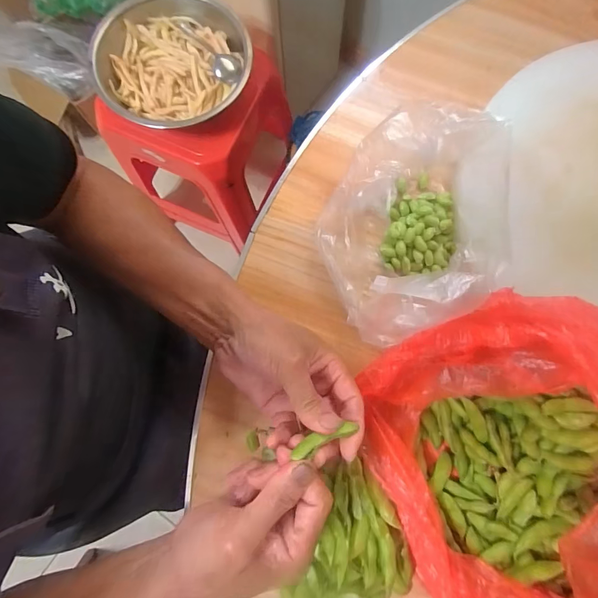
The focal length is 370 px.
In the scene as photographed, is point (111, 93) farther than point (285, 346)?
Yes

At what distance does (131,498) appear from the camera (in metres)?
0.438

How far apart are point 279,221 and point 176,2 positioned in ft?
1.974

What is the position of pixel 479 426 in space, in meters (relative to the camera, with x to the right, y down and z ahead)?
(0.165, 0.116, 0.338)

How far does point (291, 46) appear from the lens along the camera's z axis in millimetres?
1056

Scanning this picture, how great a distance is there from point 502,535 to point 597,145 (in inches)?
15.84

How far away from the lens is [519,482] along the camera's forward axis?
0.333 m

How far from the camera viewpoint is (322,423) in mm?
275

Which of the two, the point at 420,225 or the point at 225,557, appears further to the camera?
the point at 420,225

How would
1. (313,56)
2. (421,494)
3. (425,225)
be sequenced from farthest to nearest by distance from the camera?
(313,56)
(425,225)
(421,494)

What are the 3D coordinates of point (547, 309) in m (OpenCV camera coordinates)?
(0.194, 0.007, 0.280)

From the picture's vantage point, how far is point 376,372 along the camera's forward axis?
0.324 metres

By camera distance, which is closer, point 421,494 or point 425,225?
point 421,494

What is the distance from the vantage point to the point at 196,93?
0.674 m

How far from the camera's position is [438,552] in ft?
1.008

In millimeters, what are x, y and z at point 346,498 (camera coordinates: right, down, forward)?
(43, 175, 335)

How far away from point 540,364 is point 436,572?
0.605ft

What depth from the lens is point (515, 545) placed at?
320 mm

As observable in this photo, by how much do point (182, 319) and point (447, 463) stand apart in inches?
10.98

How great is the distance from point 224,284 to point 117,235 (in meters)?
0.116

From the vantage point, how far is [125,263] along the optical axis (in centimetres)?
35.4

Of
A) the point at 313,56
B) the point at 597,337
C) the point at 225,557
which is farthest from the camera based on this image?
the point at 313,56

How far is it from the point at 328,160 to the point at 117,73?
504 mm
